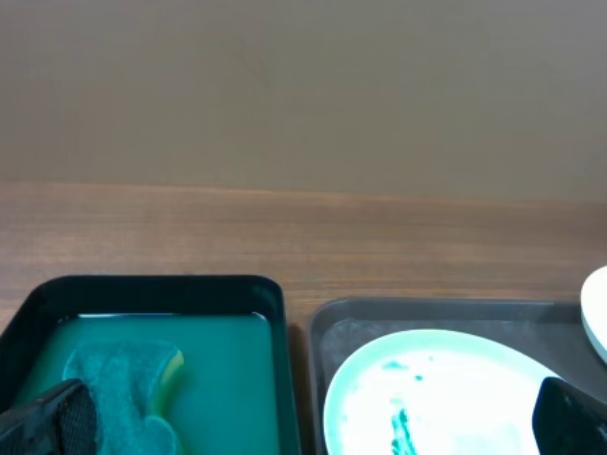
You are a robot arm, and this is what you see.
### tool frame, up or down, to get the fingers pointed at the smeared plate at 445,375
Move down.

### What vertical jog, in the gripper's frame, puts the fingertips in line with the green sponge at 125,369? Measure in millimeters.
Shift 116 mm down.

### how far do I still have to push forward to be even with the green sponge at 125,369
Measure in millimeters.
I'd say 140 mm.

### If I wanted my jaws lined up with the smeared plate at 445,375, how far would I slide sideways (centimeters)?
Approximately 9.7 cm to the right.

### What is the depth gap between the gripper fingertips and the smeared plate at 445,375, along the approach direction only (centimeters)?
Approx. 18.3 cm.

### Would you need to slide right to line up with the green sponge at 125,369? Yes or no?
No

